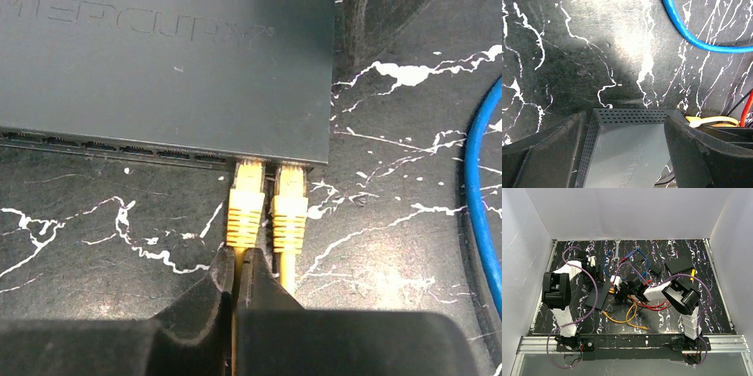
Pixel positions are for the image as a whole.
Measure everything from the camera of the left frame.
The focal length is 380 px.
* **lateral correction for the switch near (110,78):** 4.8 cm left.
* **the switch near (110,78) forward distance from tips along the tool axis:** 4.5 cm.
